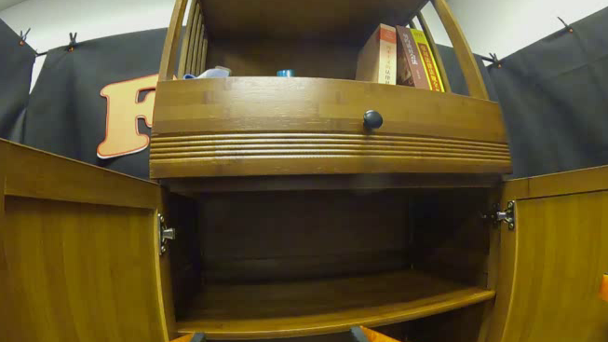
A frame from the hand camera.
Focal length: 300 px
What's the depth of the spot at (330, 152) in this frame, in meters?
roughly 0.37 m
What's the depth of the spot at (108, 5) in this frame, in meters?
roughly 1.00 m
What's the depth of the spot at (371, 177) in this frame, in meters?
roughly 0.38 m
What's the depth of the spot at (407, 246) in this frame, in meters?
roughly 0.74 m
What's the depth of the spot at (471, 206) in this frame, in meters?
roughly 0.52 m
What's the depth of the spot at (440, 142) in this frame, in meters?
roughly 0.41 m
